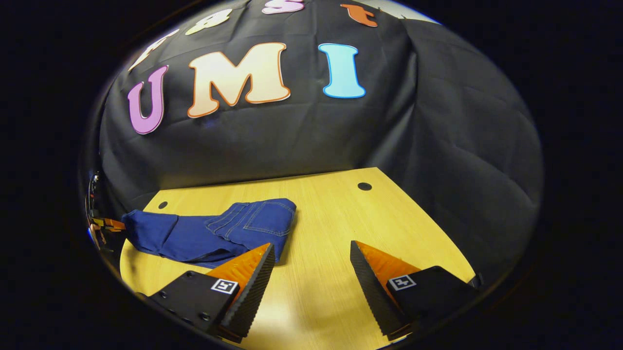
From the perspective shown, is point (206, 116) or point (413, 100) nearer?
point (206, 116)

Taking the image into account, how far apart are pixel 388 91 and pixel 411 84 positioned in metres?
0.18

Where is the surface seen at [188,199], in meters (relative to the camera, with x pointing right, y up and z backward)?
(-0.512, -0.095, -0.497)

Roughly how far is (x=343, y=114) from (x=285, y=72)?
0.891ft

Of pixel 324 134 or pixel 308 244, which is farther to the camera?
pixel 324 134

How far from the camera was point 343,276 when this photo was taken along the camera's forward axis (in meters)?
0.28

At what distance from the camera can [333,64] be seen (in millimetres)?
408

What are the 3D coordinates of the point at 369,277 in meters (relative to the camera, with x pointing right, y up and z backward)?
(0.041, -0.082, -0.088)

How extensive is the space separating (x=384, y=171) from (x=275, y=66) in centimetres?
71.1

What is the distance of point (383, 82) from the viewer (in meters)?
0.48

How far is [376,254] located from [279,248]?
0.26 meters

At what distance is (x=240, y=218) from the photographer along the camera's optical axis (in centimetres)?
39.9

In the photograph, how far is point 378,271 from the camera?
0.09 meters

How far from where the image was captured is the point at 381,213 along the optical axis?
1.472 feet

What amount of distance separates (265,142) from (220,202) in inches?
11.65

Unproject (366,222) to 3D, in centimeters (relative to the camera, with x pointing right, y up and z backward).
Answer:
(15.7, -14.4, -41.9)

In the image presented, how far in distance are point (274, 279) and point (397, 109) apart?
2.731 ft

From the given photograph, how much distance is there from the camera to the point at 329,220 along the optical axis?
0.44 meters

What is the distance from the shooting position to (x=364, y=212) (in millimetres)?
457

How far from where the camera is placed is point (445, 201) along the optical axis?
0.57 meters
